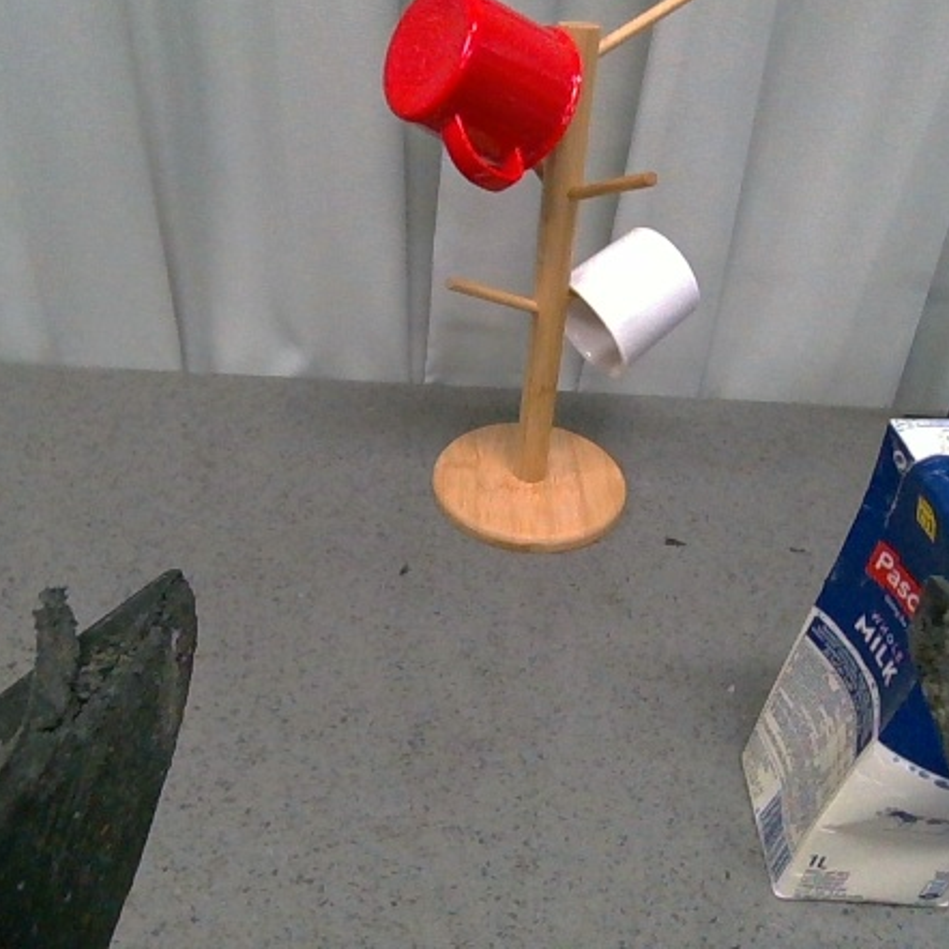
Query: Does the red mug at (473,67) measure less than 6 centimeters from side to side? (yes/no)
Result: No
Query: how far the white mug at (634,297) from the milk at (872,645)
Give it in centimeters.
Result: approx 24.5 centimeters
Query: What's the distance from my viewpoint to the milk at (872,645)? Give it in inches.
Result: About 12.4 inches.
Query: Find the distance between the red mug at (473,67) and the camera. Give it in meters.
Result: I'd estimate 0.368 meters.
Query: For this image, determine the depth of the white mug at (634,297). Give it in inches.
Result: The white mug at (634,297) sits about 19.5 inches away.
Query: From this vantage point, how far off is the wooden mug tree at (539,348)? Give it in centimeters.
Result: Its depth is about 51.0 centimeters.
